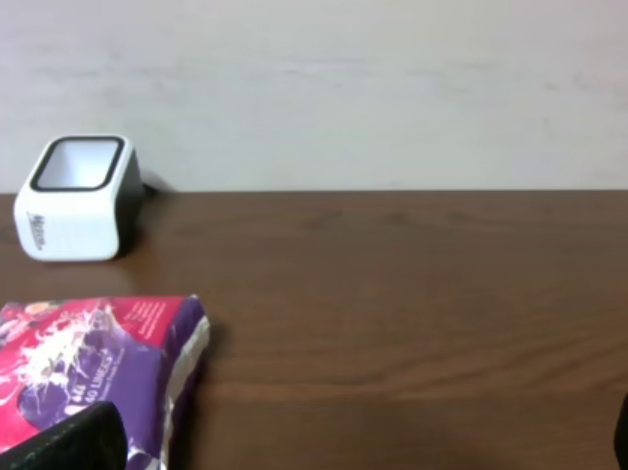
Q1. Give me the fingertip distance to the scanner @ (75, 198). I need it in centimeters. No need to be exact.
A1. Close to 43 centimeters.

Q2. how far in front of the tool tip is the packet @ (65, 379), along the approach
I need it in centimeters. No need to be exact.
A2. 12 centimeters more.

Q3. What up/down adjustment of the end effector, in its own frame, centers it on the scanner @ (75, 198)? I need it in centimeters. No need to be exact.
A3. Go 5 centimeters down.

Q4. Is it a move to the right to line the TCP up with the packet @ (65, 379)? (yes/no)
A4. No

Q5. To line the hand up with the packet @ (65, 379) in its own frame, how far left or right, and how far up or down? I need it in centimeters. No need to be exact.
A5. Go 15 centimeters left and 8 centimeters down.

